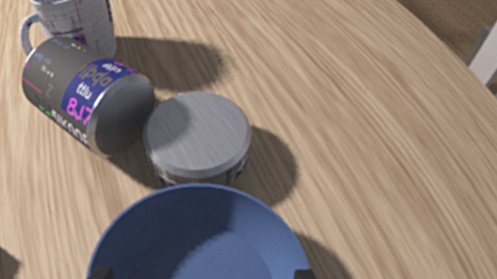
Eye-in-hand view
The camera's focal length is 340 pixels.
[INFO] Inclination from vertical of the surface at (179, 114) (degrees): 90
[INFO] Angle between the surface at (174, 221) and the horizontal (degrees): 52
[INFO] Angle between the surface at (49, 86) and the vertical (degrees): 46
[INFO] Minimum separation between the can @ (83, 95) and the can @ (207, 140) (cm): 0.6
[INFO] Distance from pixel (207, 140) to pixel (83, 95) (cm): 9.8
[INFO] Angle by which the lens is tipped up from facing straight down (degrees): 37
